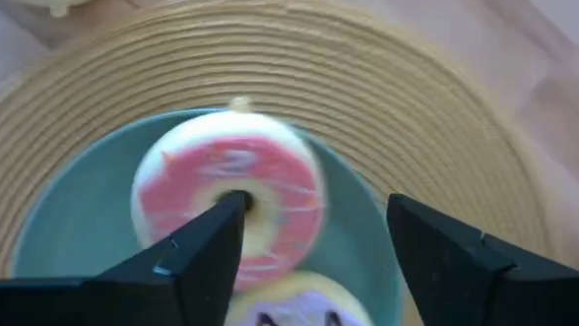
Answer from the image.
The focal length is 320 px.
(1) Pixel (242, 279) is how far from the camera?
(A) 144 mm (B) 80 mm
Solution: A
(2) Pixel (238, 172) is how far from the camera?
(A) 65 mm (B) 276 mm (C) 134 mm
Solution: C
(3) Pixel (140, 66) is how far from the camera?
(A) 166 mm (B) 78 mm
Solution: A
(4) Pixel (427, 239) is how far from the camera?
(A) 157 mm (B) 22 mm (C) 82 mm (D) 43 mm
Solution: C
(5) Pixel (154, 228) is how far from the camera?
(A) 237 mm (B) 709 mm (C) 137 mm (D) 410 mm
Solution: C
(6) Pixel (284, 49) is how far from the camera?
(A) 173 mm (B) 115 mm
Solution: A
